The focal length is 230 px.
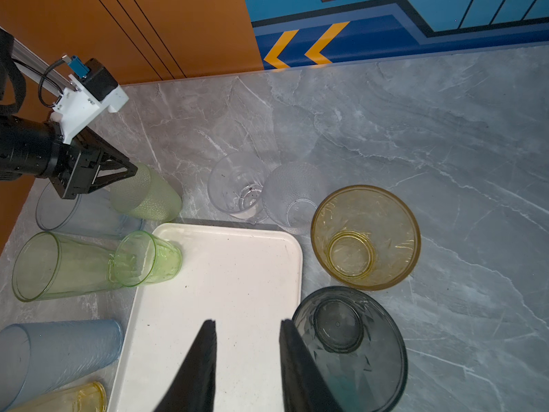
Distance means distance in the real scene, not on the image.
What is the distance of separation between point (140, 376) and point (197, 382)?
15.23 inches

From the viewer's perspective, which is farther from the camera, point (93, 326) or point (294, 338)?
point (93, 326)

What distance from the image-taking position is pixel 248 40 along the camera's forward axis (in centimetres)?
43.3

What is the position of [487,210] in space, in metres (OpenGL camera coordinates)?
(0.262, -0.005, -0.316)

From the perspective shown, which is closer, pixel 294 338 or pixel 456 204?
pixel 294 338

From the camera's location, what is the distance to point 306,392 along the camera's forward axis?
63 mm

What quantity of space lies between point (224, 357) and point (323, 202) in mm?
256

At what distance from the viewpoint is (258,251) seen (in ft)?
1.172

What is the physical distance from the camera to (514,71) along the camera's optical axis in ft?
1.176

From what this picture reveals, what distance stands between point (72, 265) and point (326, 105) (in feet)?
1.470

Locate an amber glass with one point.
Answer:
(364, 235)

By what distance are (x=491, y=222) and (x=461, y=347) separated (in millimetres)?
143

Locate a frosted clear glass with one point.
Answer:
[293,193]

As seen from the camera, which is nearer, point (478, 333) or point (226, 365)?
point (478, 333)

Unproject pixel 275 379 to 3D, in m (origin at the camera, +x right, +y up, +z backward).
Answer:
(0.000, -0.209, -0.306)

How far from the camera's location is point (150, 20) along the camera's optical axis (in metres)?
0.417

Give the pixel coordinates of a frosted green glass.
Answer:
(147, 196)

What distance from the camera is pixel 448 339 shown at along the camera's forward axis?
0.287 metres

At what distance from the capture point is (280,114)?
42.5cm

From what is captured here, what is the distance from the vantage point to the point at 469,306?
292 millimetres
